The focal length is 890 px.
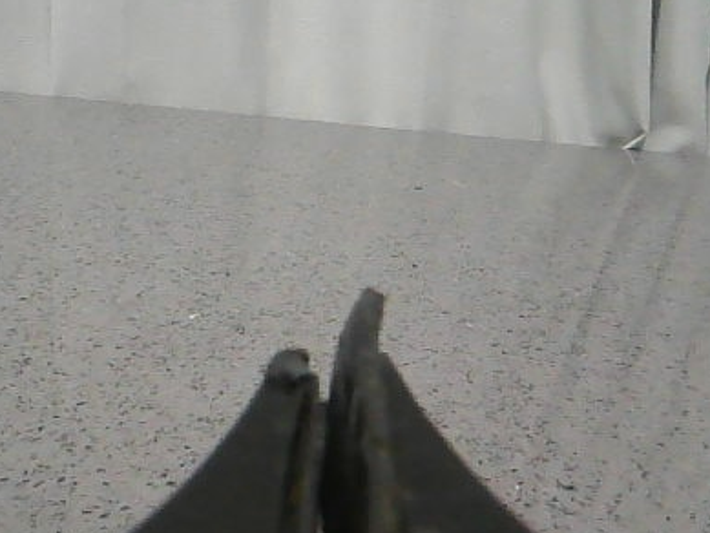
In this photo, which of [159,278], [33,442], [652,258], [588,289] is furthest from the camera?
[652,258]

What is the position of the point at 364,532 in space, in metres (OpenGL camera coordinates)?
(0.001, -0.024, -0.083)

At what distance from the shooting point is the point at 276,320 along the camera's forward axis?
1.315ft

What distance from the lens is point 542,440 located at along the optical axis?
0.330m

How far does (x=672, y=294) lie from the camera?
1.571 feet

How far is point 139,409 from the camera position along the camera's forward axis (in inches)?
12.63

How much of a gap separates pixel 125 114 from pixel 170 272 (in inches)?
13.52

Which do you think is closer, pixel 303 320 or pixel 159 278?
pixel 303 320

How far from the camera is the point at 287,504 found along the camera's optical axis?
8.1 cm

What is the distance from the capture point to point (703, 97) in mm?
799

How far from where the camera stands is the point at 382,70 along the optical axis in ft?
2.547

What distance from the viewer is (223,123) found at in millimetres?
749

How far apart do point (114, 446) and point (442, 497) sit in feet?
0.773

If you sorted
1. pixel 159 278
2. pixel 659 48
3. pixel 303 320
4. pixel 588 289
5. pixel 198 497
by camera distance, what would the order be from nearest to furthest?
pixel 198 497
pixel 303 320
pixel 159 278
pixel 588 289
pixel 659 48

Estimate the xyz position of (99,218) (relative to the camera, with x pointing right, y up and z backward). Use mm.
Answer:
(-144, 27, -502)

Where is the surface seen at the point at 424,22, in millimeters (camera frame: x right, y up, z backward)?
(60, 210, -761)

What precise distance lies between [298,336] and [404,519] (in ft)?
1.019

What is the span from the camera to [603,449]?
0.329 m

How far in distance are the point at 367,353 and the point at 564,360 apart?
0.292 meters

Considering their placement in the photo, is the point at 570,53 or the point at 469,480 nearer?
the point at 469,480

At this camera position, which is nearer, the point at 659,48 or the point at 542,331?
the point at 542,331

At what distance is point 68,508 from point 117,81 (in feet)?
1.861

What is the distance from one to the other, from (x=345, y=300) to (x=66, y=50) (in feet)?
1.493
